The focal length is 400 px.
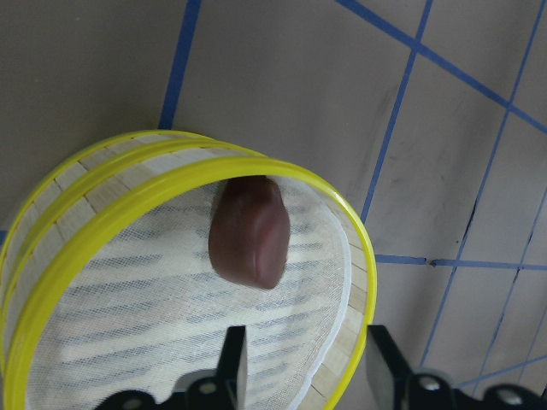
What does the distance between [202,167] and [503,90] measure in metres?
0.509

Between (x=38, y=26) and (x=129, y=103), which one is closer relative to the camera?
(x=38, y=26)

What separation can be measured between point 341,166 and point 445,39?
0.194m

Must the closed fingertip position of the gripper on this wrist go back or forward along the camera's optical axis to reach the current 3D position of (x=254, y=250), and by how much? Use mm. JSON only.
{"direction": "forward", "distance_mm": 39}

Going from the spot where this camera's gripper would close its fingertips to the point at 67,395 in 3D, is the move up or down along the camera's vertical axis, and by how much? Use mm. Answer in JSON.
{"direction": "down", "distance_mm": 42}

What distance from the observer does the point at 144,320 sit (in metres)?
0.222

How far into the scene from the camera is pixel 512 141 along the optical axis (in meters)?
0.588

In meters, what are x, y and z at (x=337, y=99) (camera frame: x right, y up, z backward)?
(0.056, 0.099, -0.372)

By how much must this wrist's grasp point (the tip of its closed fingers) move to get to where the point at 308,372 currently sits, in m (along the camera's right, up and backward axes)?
(0.013, -0.071, -0.143)

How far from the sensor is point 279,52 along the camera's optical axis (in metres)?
0.323

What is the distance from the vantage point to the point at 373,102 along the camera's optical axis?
0.401m

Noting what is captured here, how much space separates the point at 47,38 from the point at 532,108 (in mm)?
636

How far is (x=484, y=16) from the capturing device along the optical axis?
0.466 metres

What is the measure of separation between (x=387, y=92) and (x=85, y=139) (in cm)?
29.2

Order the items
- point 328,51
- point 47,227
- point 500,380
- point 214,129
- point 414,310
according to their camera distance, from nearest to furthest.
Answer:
point 47,227 → point 214,129 → point 328,51 → point 414,310 → point 500,380

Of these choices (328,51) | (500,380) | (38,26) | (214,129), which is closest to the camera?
(38,26)

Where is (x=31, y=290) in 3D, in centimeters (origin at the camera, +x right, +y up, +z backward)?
(-10.2, -3.6, -16.3)

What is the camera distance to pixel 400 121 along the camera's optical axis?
0.433 m

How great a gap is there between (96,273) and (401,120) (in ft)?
1.145

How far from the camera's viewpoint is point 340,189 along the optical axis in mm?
407

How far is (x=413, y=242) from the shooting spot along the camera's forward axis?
1.673ft

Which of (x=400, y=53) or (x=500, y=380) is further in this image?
(x=500, y=380)

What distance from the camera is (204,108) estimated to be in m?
0.299

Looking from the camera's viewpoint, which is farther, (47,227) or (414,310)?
(414,310)

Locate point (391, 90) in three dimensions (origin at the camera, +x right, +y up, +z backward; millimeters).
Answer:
(118, 118, -410)

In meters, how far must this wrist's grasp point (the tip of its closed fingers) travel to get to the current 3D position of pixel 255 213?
0.072

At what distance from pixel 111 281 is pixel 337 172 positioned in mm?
253
